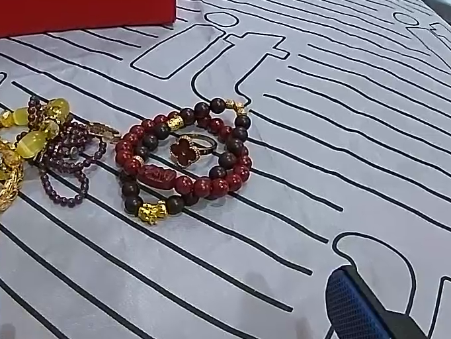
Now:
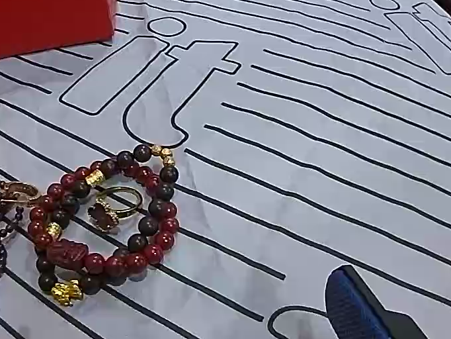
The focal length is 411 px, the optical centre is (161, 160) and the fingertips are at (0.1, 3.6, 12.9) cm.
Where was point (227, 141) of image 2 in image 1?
[284, 107]
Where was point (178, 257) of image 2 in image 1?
[251, 190]
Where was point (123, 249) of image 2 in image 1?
[205, 178]
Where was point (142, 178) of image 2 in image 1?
[215, 127]
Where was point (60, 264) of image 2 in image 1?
[150, 185]
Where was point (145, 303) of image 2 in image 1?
[226, 224]
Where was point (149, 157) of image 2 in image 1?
[223, 109]
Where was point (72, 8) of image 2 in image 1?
out of view
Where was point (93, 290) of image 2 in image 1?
[176, 213]
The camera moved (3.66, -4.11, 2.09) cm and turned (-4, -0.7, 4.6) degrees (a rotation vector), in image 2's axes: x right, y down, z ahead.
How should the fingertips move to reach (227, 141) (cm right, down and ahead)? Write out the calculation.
In image 1: (284, 107)
Lens distortion: small
Corrected for the turn = (284, 107) rotated by (4, 0.7, -4.6) degrees = (285, 67)
Disparity in y = 67 - 141 = -74 px
Pixels from centre = 67 - 160 = -93 px
Depth = (focal length × move down - pixels from centre × move ahead) / disparity = (411 × (-4.11) - (-93) × 2.09) / (-74) = (-1689.21 - (-194.37)) / (-74) = -1494.84 / (-74) = 20.2 cm
Right of the camera = (x - centre x) × depth / focal length = (227 - 161) × 20.2 / 411 = 3.2 cm
Down from the camera = (y - centre y) × depth / focal length = (141 - 160) × 20.2 / 411 = -0.9 cm
Offset = (right, down, depth) - fingertips = (3.2, -0.9, 20.2) - (0.1, 3.6, 12.9) = (3.1, -4.5, 7.3) cm
If I closed now, would that point be between the fingertips? no
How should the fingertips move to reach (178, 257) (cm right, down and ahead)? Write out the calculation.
In image 1: (251, 190)
Lens distortion: small
Corrected for the turn = (251, 190) rotated by (4, 0.7, -4.6) degrees = (257, 154)
Disparity in y = 154 - 257 = -103 px
Pixels from centre = 154 - 160 = -6 px
Depth = (focal length × move down - pixels from centre × move ahead) / disparity = (411 × (-4.11) - (-6) × 2.09) / (-103) = (-1689.21 - (-12.54)) / (-103) = -1676.67 / (-103) = 16.3 cm
Right of the camera = (x - centre x) × depth / focal length = (178 - 161) × 16.3 / 411 = 0.7 cm
Down from the camera = (y - centre y) × depth / focal length = (257 - 160) × 16.3 / 411 = 3.8 cm
Offset = (right, down, depth) - fingertips = (0.7, 3.8, 16.3) - (0.1, 3.6, 12.9) = (0.6, 0.2, 3.4) cm
If I closed now, would that point be between the fingertips? no
